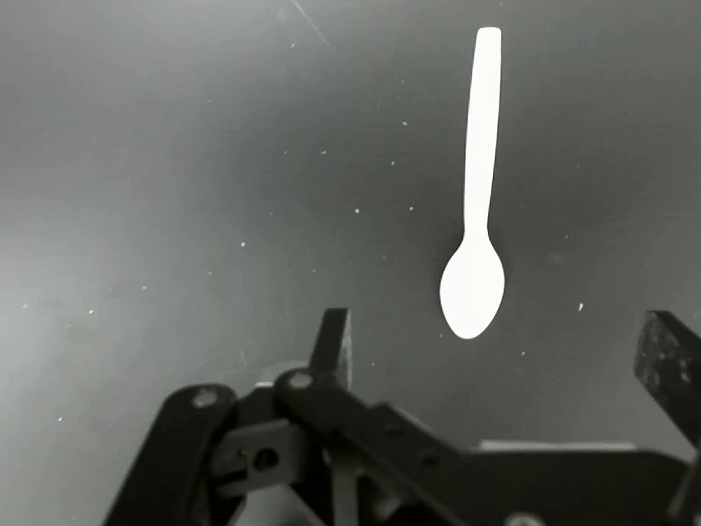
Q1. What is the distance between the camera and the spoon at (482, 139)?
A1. 24.4 cm

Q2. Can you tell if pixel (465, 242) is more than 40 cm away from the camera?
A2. no

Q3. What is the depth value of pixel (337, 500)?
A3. 9.9 cm

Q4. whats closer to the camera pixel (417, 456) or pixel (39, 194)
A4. pixel (417, 456)

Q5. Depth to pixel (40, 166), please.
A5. 25.1 cm

